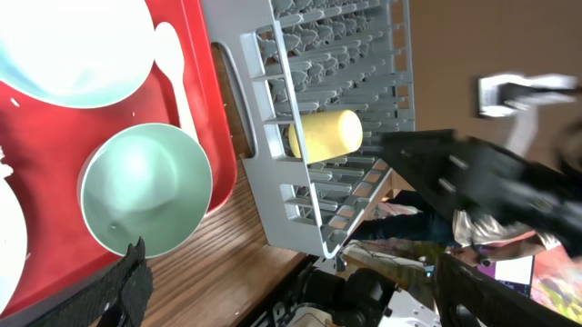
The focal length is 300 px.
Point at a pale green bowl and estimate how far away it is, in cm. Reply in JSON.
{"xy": [144, 187], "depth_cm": 29.3}
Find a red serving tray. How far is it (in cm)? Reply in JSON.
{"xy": [51, 134], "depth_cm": 23.1}
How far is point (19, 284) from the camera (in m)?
0.222
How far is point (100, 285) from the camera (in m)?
0.072
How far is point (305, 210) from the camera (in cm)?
39.9
